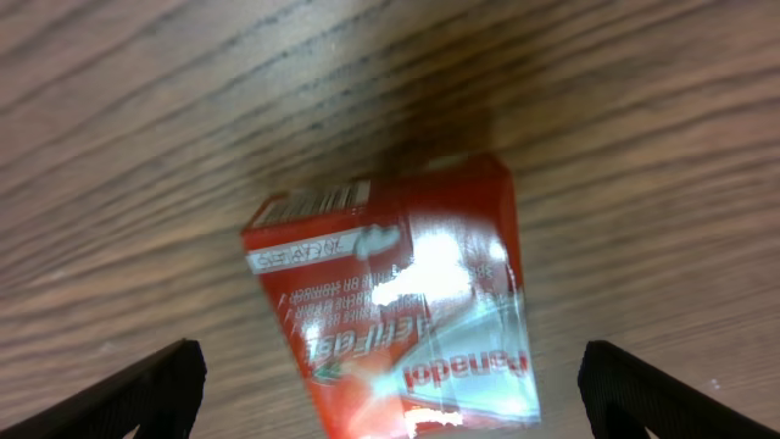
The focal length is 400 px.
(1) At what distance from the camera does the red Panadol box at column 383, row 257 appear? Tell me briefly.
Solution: Looks like 101 millimeters.
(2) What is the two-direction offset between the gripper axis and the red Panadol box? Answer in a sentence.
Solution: Shift it 1 millimeter left and 20 millimeters up.
